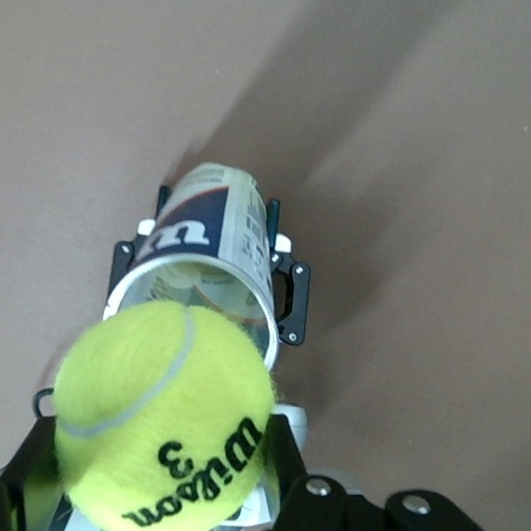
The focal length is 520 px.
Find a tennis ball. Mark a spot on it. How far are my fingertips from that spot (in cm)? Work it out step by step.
Where the fingertips would meet: pixel (162, 437), depth: about 16.4 cm
Tennis ball: pixel (164, 390), depth: about 12.8 cm
Ahead = object depth - fingertip depth = 12.8 - 16.4 = -3.6 cm
Right of the fingertips: about 0.3 cm
Down from the fingertips: about -2.5 cm
Straight-line distance = sqrt(ahead^2 + right^2 + down^2) = sqrt((-3.6)^2 + 0.3^2 + (-2.5)^2) = 4.4 cm
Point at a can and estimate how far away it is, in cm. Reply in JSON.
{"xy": [203, 256], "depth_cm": 21.5}
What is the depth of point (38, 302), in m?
0.48
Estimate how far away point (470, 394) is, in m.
0.46
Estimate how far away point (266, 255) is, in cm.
26.2
